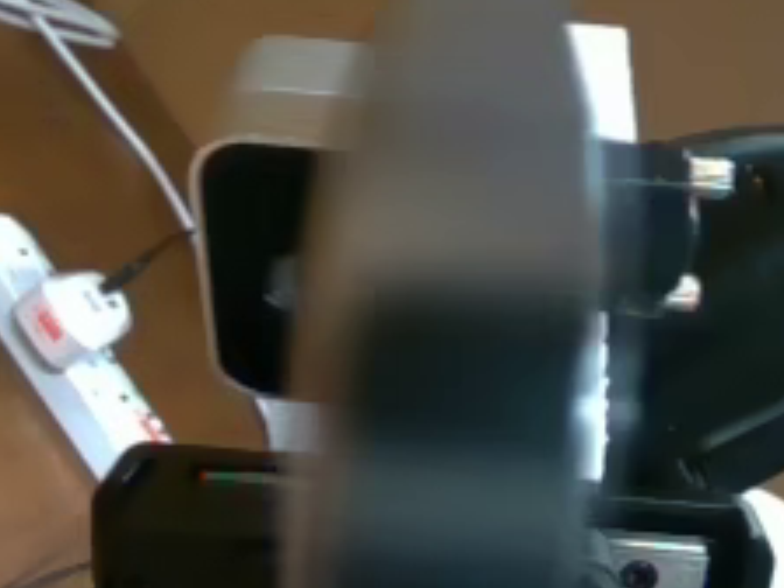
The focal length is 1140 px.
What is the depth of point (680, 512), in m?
0.177
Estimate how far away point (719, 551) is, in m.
0.176
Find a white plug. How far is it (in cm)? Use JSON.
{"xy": [71, 320], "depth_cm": 64.2}
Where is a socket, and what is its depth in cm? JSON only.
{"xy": [103, 411], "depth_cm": 66.3}
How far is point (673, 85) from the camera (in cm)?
96.4
